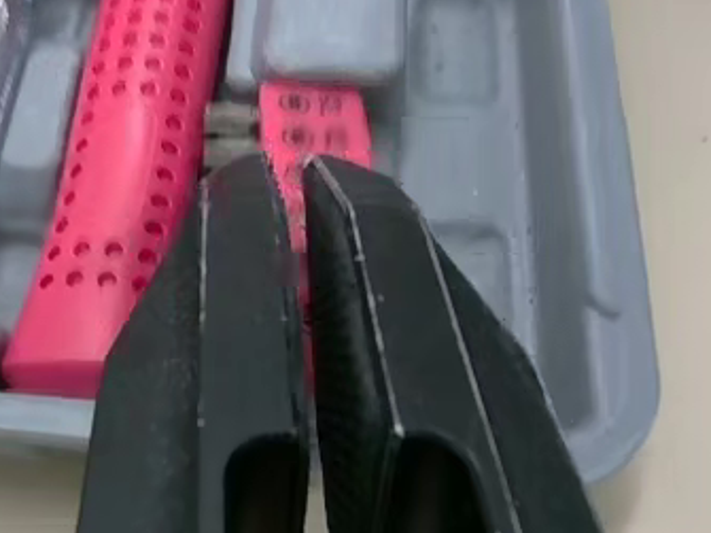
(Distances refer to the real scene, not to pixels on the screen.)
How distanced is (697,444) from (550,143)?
50 millimetres

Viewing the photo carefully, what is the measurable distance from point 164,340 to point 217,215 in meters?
0.02

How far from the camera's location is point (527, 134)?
0.459 feet

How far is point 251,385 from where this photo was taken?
0.06 meters

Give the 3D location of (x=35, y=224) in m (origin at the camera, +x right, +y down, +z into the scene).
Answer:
(-0.052, -0.007, 0.129)

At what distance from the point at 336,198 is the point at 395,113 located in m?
0.06

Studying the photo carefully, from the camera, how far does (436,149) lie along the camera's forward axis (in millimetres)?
138

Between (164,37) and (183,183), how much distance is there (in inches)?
0.98

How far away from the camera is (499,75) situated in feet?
0.49

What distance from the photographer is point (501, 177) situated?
136mm

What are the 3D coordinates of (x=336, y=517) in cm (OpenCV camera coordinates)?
(-0.2, 2.1, 7.2)

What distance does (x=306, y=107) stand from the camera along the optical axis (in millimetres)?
126

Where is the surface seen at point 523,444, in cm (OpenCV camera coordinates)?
(1.2, 1.3, 6.3)

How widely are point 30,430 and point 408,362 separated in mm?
55

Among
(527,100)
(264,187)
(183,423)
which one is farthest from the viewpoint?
(527,100)

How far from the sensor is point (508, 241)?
13.5 cm

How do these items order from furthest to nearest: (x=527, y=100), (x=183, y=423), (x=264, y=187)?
(x=527, y=100) → (x=264, y=187) → (x=183, y=423)

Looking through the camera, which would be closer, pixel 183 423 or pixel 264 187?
pixel 183 423

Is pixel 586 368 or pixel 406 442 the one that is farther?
pixel 586 368

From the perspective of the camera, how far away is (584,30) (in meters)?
0.13

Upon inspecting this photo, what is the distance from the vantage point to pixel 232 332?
64 mm

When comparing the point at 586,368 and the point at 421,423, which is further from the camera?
the point at 586,368
